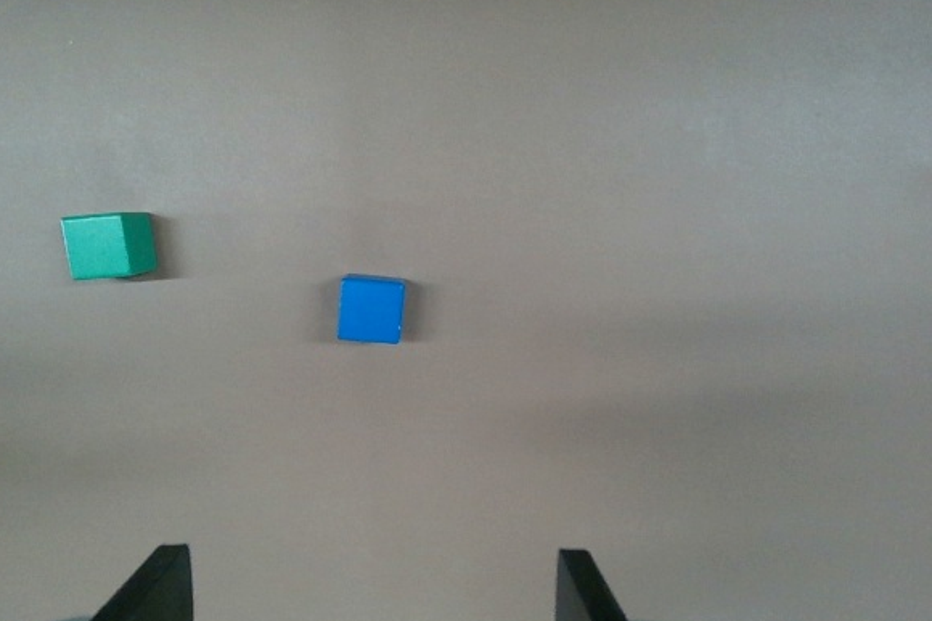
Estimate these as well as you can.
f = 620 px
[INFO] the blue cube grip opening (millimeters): 54
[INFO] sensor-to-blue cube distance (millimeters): 491
